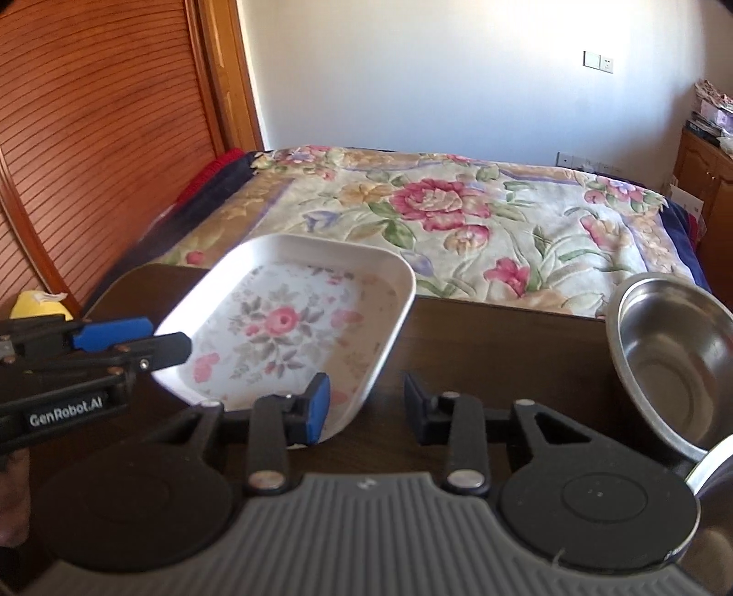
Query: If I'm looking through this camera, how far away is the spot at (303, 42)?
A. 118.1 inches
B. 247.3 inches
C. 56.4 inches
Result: C
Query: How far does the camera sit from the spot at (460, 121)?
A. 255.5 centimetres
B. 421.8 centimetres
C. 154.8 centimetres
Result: C
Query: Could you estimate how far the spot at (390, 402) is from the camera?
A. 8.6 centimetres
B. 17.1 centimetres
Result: B
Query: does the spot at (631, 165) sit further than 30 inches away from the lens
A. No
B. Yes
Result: B
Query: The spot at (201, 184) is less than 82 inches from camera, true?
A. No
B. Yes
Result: B
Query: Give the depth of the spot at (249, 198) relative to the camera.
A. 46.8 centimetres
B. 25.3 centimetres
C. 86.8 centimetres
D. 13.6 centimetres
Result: C
